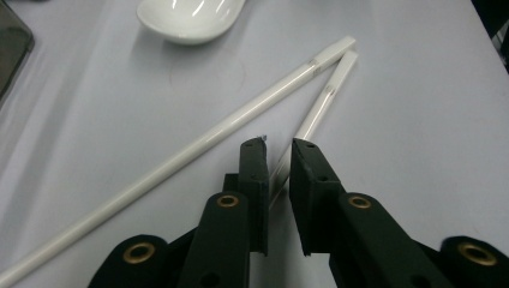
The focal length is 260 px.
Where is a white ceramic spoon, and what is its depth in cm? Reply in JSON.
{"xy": [190, 21], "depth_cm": 14.0}
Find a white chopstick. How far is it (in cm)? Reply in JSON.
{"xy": [317, 112], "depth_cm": 12.9}
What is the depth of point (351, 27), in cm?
15.6
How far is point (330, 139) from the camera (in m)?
0.123
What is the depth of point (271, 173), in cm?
11.1
